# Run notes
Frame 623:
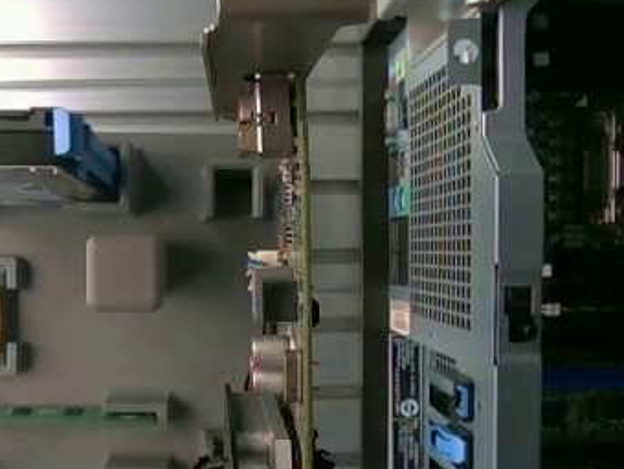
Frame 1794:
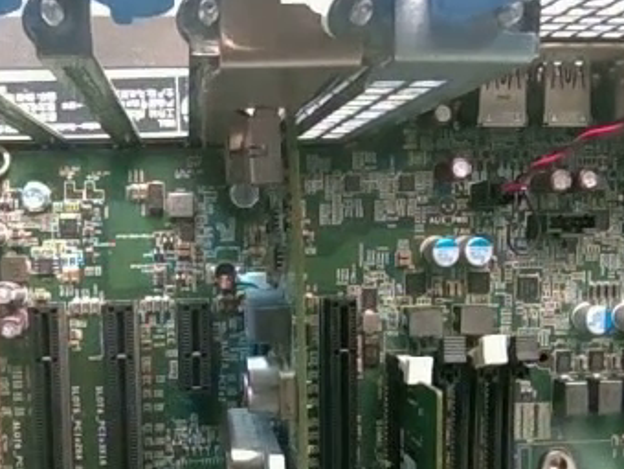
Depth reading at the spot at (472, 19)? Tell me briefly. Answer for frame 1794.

Roughly 10.0 centimeters.

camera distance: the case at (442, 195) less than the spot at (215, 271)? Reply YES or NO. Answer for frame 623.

YES

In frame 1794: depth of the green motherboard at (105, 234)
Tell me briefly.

Close to 19.9 centimeters.

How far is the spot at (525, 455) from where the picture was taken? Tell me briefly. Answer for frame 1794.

Its depth is about 22.1 centimeters.

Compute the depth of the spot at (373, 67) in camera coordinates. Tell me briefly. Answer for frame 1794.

10.7 centimeters, roughly.

